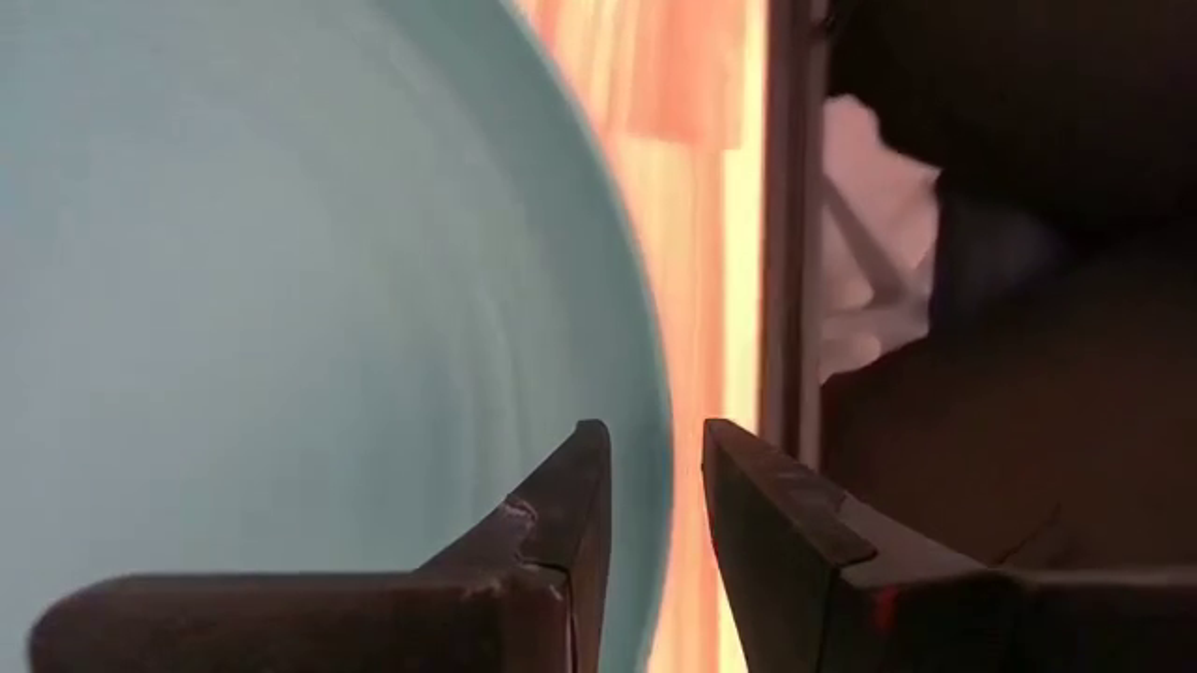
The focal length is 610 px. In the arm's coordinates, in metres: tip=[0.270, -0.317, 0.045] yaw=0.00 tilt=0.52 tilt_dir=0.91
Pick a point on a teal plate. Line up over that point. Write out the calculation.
Teal plate: pixel (326, 315)
Where the gripper would land: (578, 426)
Error right in the image ~ -0.061 m
Error up in the image ~ 0.028 m
Image right, in the arm's axes = (cos(yaw), sin(yaw)) = (cos(0.00), sin(0.00)) = (1.000, 0.000)
Image up, in the arm's axes = (-sin(yaw), cos(yaw)) = (0.000, 1.000)
Move = error right * image right + error up * image up = -0.061 * (1.000, 0.000) + 0.028 * (0.000, 1.000) = (-0.061, 0.028) m
Goal = tip + move = (0.270, -0.317) + (-0.061, 0.028) = (0.209, -0.289) m
Length of the move = sqrt((-0.061)**2 + 0.028**2) = 0.067 m
Already lined up (within 0.02 m)? 0.067 >= 0.02, so no
